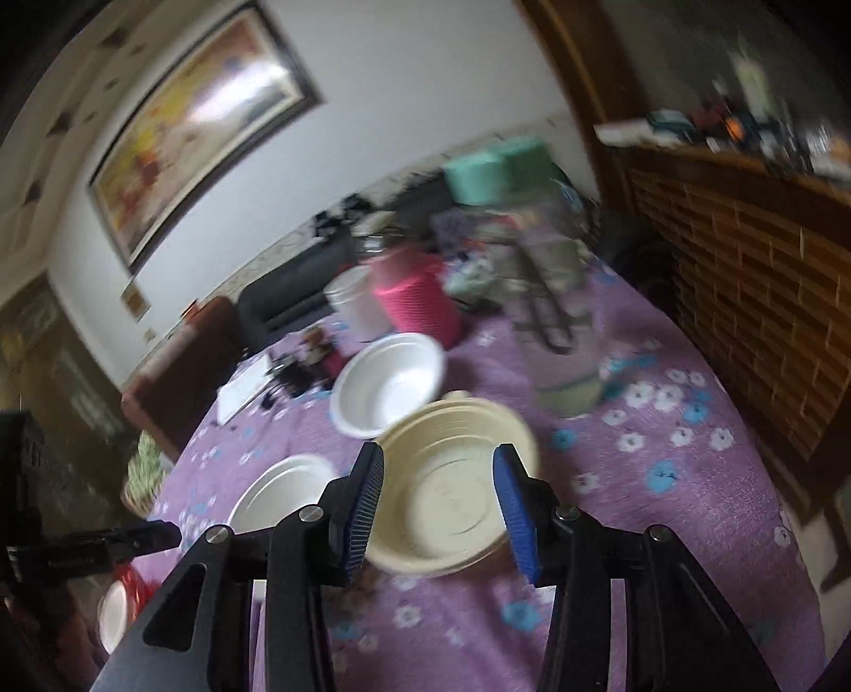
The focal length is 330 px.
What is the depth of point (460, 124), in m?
1.292
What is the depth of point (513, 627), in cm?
14.8
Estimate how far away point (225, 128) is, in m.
1.170
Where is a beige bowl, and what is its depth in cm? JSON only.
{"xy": [439, 517], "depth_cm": 23.7}
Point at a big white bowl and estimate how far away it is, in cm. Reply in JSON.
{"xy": [400, 371], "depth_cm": 38.0}
